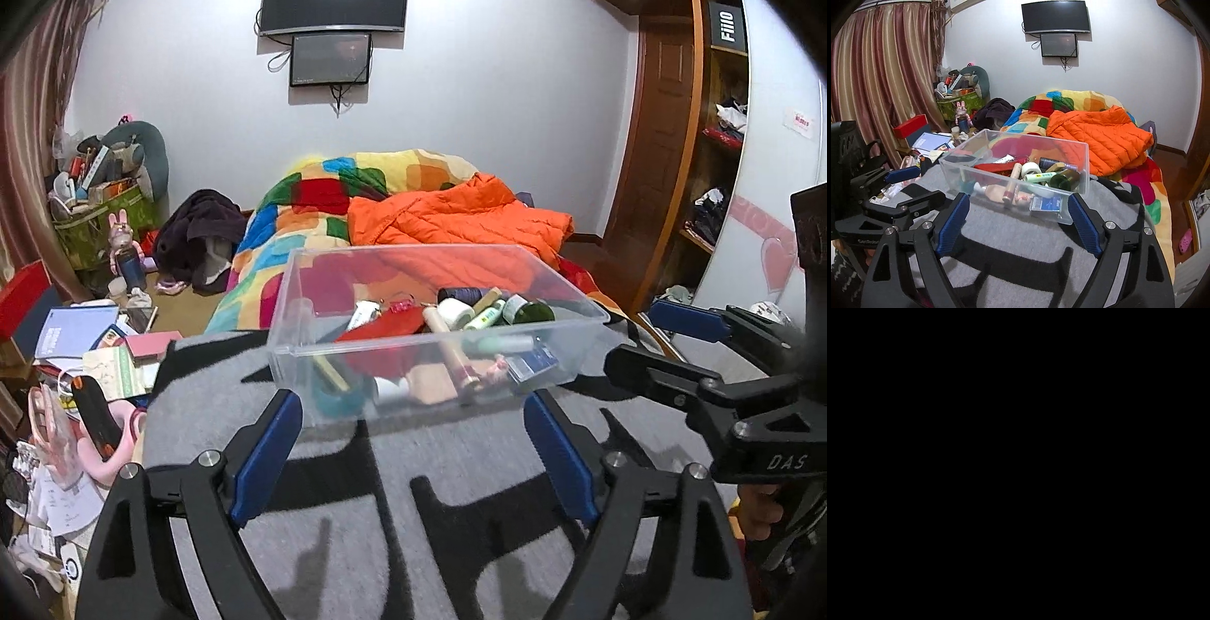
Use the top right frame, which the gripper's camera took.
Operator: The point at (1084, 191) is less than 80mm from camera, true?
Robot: no
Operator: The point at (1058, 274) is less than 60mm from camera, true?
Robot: no
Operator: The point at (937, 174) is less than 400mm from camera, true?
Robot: yes
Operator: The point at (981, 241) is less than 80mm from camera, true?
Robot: no
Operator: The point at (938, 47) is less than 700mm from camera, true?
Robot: no
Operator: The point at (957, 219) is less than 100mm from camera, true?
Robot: yes
